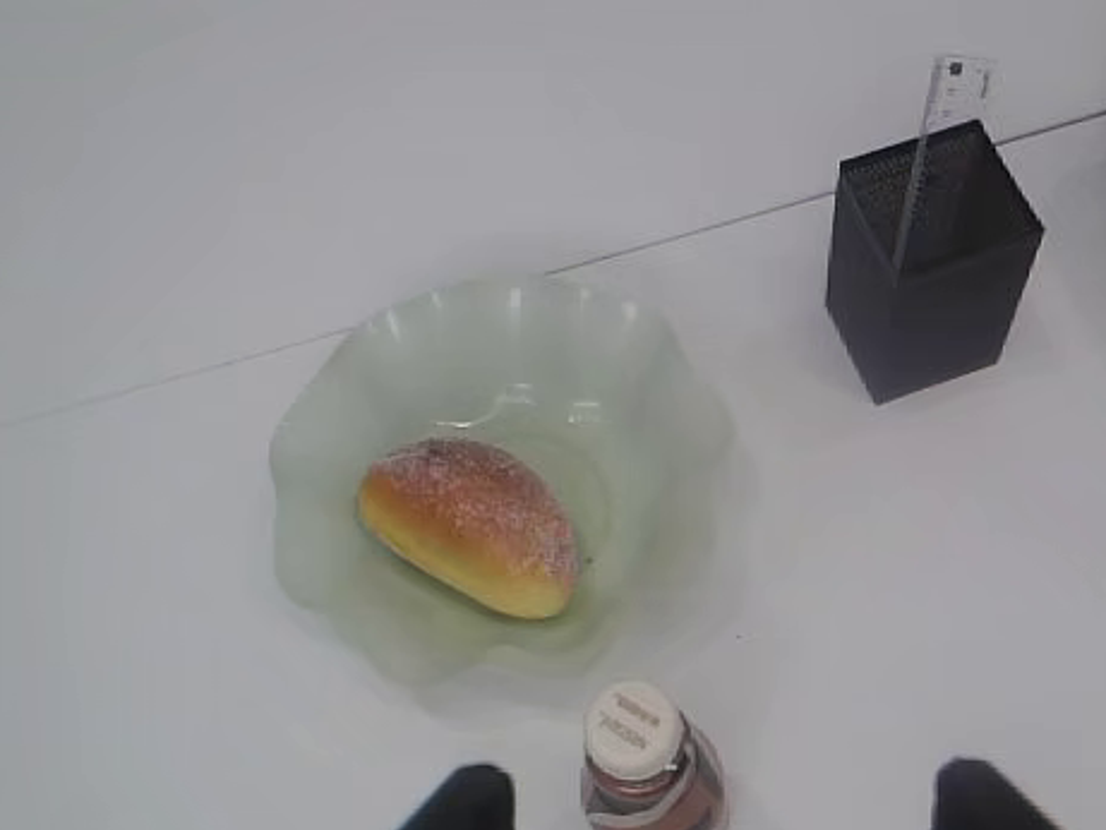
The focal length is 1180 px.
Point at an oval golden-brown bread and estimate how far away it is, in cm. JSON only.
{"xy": [454, 504], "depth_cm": 53.3}
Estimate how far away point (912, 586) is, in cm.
57.8
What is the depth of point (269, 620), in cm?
58.6
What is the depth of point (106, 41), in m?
0.757
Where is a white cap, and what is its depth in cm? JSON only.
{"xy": [632, 720], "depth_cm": 38.4}
